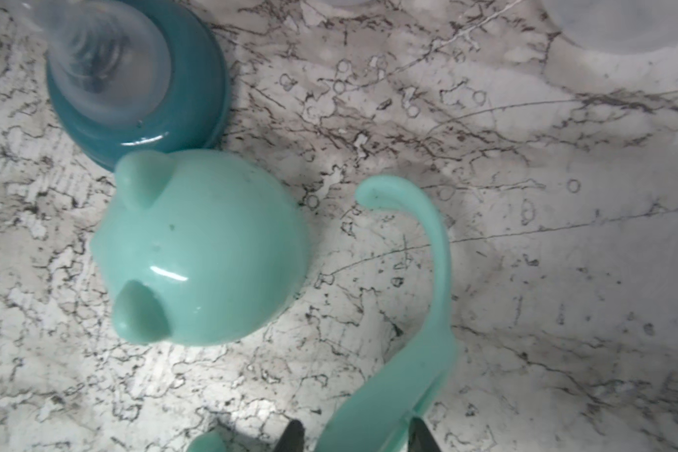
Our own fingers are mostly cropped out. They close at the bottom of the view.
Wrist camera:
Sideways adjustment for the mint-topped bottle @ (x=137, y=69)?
8 cm to the left
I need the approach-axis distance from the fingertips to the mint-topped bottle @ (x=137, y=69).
7 cm
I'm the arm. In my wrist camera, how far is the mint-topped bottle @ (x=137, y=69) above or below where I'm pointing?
9 cm up
